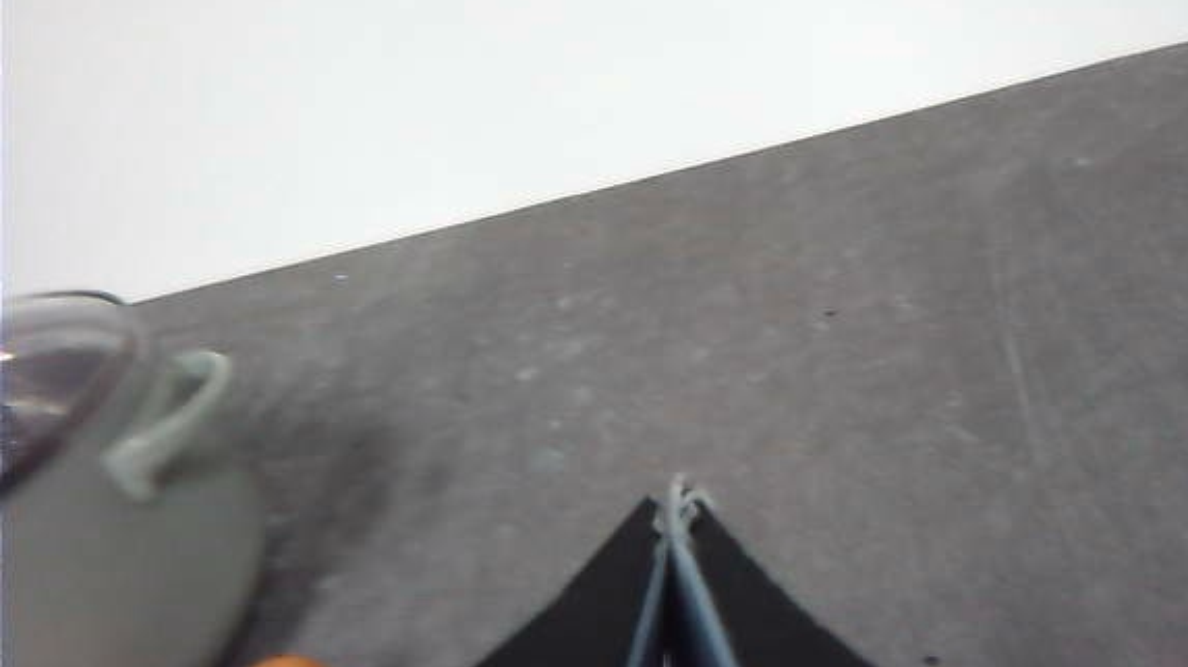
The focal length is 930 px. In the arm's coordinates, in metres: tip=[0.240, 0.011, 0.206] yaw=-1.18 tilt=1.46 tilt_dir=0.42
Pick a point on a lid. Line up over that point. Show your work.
Lid: pixel (71, 344)
Going straight down, the gripper lands: below the image
Gap right in the image: about -0.300 m
Gap up in the image: about 0.276 m
Image right, in the arm's axes = (cos(yaw), sin(yaw)) = (cos(-1.18), sin(-1.18)) = (0.381, -0.925)
Image up, in the arm's axes = (-sin(yaw), cos(yaw)) = (0.925, 0.381)
Move = gap right * image right + gap up * image up = -0.300 * (0.381, -0.925) + 0.276 * (0.925, 0.381) = (0.141, 0.383) m
Goal = tip + move = (0.240, 0.011) + (0.141, 0.383) = (0.381, 0.394) m
Length of the move = sqrt(0.141^2 + 0.383^2) = 0.408 m
Lined up before moving (within 0.02 m)? 0.408 >= 0.02, so no
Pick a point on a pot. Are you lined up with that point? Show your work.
Pot: pixel (131, 510)
Going straight down, the gripper lands: below the image
Gap right in the image: about -0.236 m
Gap up in the image: about 0.181 m
Image right, in the arm's axes = (cos(yaw), sin(yaw)) = (cos(-1.18), sin(-1.18)) = (0.381, -0.925)
Image up, in the arm's axes = (-sin(yaw), cos(yaw)) = (0.925, 0.381)
Move = gap right * image right + gap up * image up = -0.236 * (0.381, -0.925) + 0.181 * (0.925, 0.381) = (0.078, 0.287) m
Goal = tip + move = (0.240, 0.011) + (0.078, 0.287) = (0.318, 0.298) m
Length of the move = sqrt(0.078^2 + 0.287^2) = 0.297 m
Lined up (within 0.02 m)? 0.297 >= 0.02, so no
